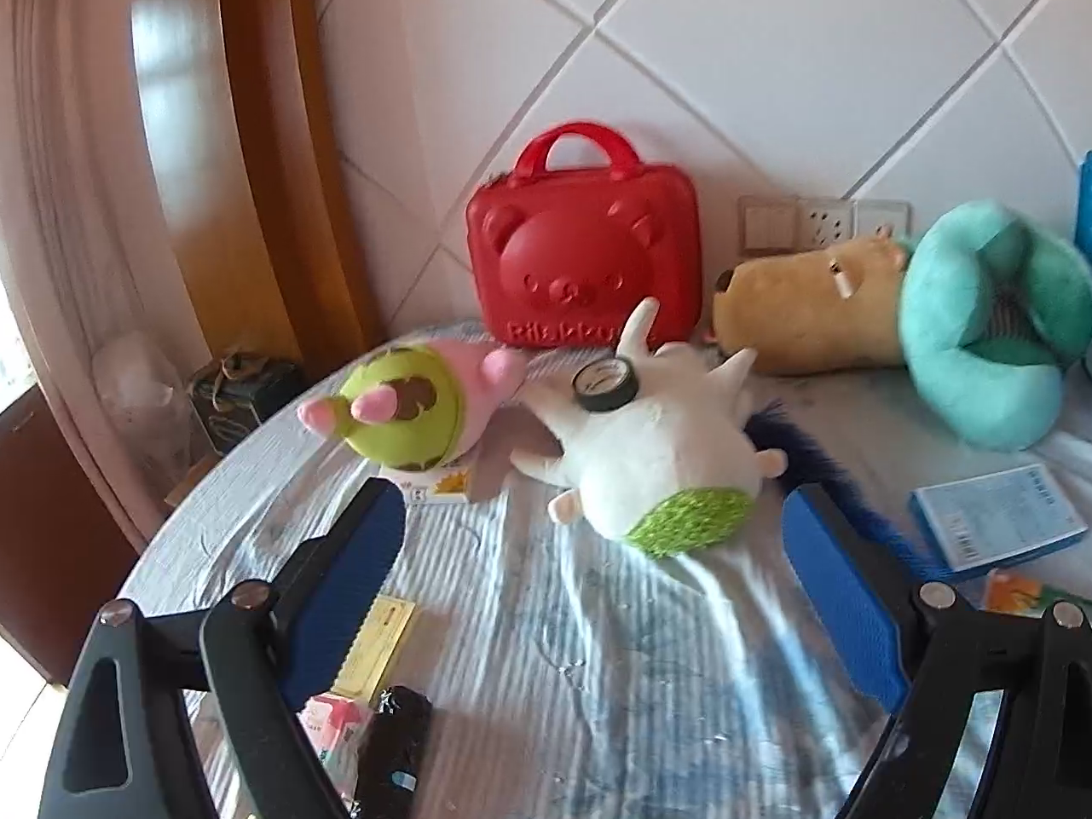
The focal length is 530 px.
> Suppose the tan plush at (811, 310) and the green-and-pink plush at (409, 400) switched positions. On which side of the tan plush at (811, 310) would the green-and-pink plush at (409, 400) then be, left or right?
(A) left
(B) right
(B) right
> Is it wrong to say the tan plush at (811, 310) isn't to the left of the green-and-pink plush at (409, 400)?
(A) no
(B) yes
(A) no
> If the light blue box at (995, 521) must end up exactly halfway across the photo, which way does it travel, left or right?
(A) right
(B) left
(B) left
